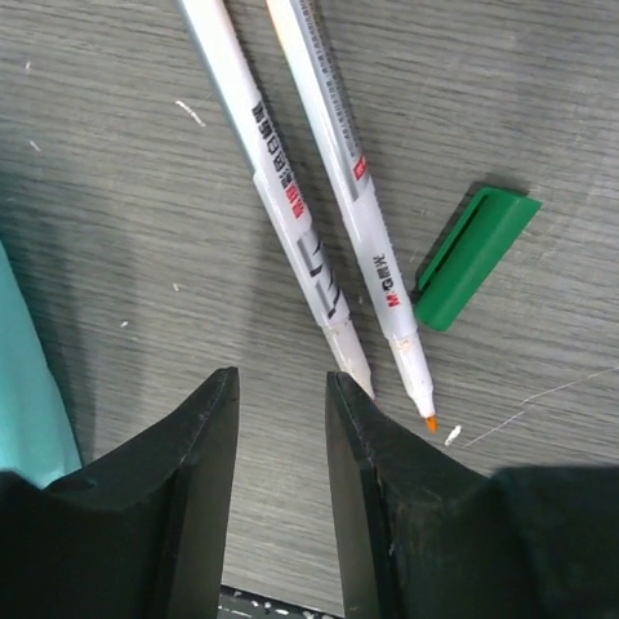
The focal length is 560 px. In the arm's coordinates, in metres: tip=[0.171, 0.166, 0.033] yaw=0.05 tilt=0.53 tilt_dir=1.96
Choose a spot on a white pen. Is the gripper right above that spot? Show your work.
White pen: pixel (210, 29)
Going straight down, the gripper lands at: (295, 344)
Gap right in the image: about -0.019 m
Gap up in the image: about 0.086 m
Image right, in the arm's axes = (cos(yaw), sin(yaw)) = (cos(0.05), sin(0.05)) = (0.999, 0.050)
Image up, in the arm's axes = (-sin(yaw), cos(yaw)) = (-0.050, 0.999)
Move = gap right * image right + gap up * image up = -0.019 * (0.999, 0.050) + 0.086 * (-0.050, 0.999) = (-0.023, 0.085) m
Goal = tip + move = (0.171, 0.166) + (-0.023, 0.085) = (0.148, 0.251) m
Length of the move = sqrt((-0.023)^2 + 0.085^2) = 0.088 m
Lined up (within 0.02 m)? 0.088 >= 0.02, so no
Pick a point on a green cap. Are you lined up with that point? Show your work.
Green cap: pixel (499, 212)
Going straight down, the gripper lands at: (295, 344)
Gap right in the image: about 0.053 m
Gap up in the image: about 0.044 m
Image right, in the arm's axes = (cos(yaw), sin(yaw)) = (cos(0.05), sin(0.05)) = (0.999, 0.050)
Image up, in the arm's axes = (-sin(yaw), cos(yaw)) = (-0.050, 0.999)
Move = gap right * image right + gap up * image up = 0.053 * (0.999, 0.050) + 0.044 * (-0.050, 0.999) = (0.051, 0.047) m
Goal = tip + move = (0.171, 0.166) + (0.051, 0.047) = (0.222, 0.213) m
Length of the move = sqrt(0.051^2 + 0.047^2) = 0.069 m
Lined up (within 0.02 m)? 0.069 >= 0.02, so no
